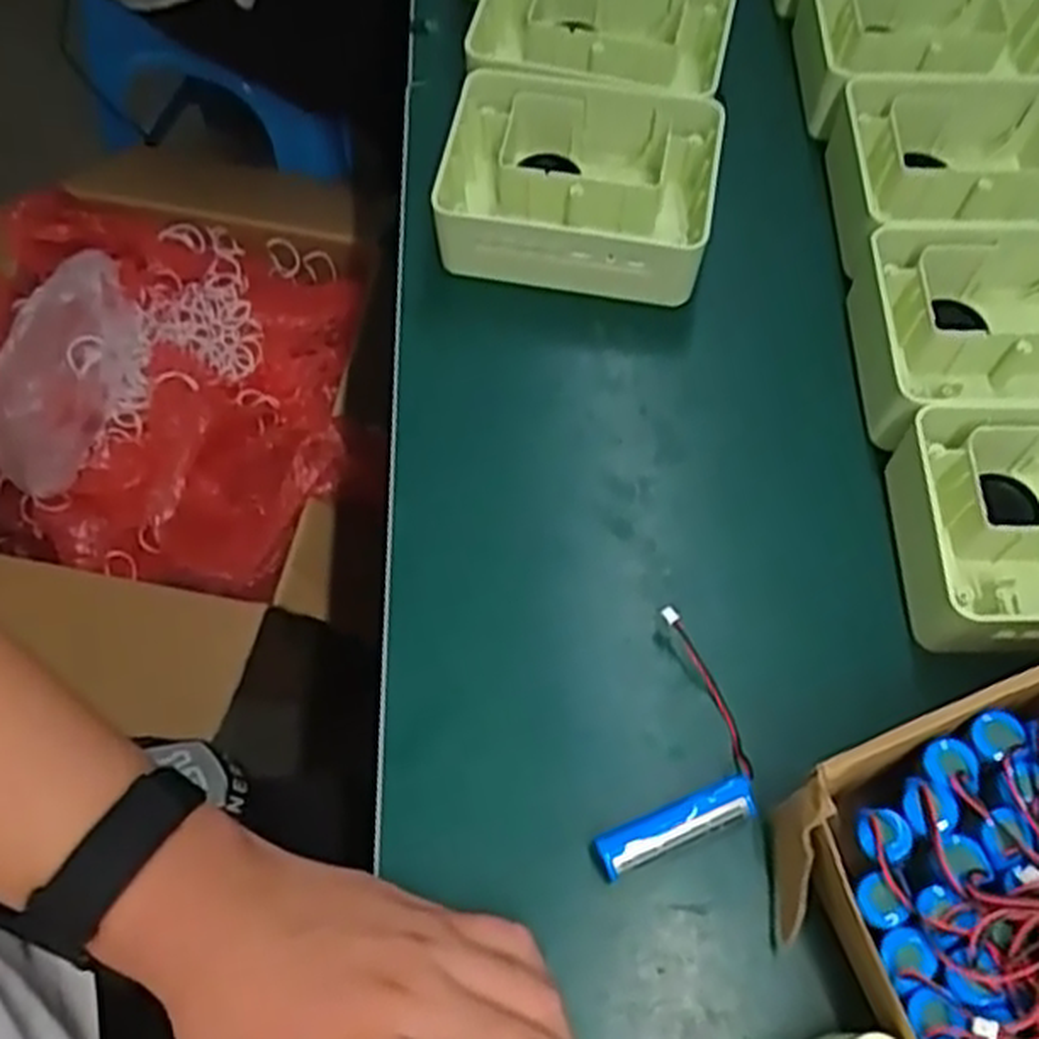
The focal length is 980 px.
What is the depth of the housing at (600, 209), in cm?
53.1
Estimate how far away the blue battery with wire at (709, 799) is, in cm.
41.8
